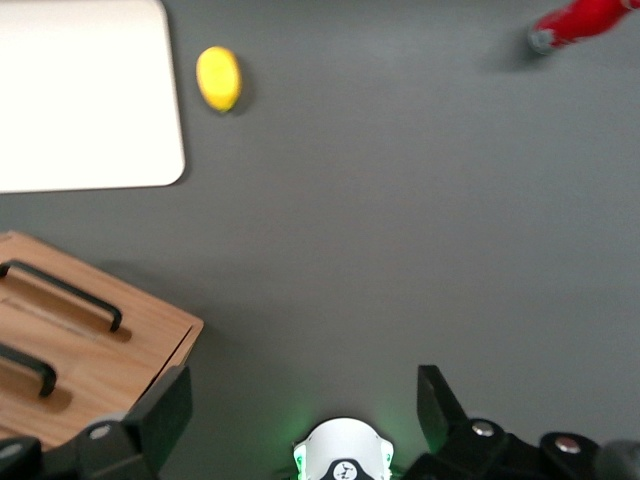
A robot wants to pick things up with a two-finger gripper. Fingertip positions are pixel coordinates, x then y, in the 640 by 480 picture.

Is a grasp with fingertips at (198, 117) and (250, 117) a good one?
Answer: No

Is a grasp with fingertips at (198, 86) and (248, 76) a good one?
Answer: Yes

